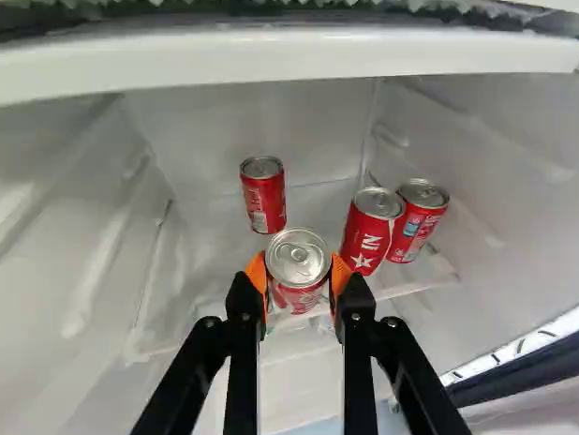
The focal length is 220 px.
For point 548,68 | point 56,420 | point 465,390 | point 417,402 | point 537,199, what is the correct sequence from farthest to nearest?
point 465,390 > point 537,199 > point 56,420 > point 548,68 > point 417,402

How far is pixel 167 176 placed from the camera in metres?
0.393

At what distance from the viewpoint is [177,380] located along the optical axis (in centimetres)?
9.5

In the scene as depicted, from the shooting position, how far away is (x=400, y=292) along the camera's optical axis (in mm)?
270

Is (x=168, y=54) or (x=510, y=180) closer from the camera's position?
(x=168, y=54)

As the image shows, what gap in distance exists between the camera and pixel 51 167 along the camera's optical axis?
0.179 metres

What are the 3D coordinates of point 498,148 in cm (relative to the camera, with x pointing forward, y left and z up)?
(20.7, -20.1, 6.6)

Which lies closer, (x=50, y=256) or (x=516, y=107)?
(x=50, y=256)

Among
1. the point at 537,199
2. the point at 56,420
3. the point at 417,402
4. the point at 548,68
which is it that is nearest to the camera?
the point at 417,402

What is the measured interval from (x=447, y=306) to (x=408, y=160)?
218 mm

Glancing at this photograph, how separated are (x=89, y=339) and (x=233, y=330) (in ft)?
0.506

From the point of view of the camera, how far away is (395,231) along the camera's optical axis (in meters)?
0.239

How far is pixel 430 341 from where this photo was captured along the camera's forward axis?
344 mm

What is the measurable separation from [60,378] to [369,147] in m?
0.490

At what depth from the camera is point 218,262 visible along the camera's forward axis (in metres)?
0.461

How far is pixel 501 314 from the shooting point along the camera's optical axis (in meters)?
0.228

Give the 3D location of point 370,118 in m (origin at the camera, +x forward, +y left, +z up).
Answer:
(0.408, -0.147, 0.178)

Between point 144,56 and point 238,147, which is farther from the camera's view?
point 238,147

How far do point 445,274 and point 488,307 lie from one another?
2.22 inches

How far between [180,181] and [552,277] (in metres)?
0.491

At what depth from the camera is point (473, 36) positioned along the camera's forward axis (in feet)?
0.318

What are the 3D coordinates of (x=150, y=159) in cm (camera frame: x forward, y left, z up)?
(35.4, 21.2, 8.7)

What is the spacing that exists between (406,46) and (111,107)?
32.6 cm
